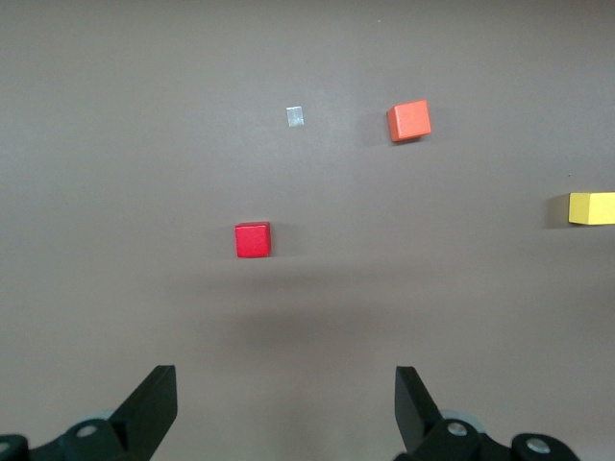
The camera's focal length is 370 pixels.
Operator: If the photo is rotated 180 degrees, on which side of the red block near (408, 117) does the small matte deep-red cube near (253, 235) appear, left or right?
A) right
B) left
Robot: A
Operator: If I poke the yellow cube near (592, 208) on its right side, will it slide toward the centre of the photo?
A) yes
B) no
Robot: A
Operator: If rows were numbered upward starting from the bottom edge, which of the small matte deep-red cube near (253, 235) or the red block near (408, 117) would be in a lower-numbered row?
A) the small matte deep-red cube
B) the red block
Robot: A
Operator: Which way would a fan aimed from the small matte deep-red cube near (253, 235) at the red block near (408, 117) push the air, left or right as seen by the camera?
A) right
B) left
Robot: A
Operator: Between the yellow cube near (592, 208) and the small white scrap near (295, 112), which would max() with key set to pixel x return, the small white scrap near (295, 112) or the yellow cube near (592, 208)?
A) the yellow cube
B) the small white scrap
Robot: A
